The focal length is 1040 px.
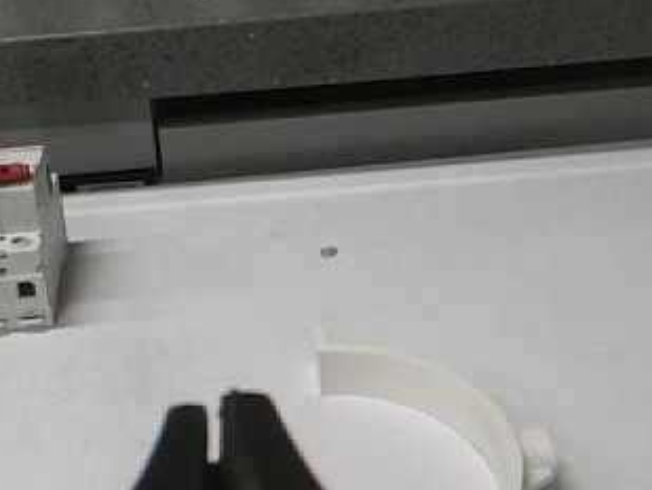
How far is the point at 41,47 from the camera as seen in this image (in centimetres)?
52.1

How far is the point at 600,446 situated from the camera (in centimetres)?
38.9

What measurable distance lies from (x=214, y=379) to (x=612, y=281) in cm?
18.5

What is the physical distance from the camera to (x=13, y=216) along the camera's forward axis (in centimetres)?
44.6

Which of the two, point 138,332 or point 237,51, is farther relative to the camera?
point 237,51

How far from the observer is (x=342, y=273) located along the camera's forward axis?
495mm

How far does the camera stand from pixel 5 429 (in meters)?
0.402

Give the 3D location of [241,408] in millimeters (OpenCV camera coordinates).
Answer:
(-9, 17, 110)

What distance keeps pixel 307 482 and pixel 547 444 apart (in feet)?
0.942

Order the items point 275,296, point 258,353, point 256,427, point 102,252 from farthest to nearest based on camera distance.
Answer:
point 102,252, point 275,296, point 258,353, point 256,427

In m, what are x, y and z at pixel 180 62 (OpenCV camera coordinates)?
(-0.076, -0.095, 0.534)

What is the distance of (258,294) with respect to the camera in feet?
1.580

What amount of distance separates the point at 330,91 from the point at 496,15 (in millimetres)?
100

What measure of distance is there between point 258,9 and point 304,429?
24.3cm

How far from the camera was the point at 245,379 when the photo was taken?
0.427 m

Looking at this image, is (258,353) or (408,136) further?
(408,136)

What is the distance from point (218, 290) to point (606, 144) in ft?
0.820

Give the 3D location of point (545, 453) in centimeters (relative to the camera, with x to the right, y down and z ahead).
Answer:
(7.3, 6.9, 36.5)

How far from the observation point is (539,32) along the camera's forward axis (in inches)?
21.66

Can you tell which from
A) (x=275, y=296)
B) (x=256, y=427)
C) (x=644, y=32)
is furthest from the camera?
(x=644, y=32)

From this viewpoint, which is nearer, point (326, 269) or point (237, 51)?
point (326, 269)

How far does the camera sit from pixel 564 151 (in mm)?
601

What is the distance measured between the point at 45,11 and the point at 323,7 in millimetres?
154
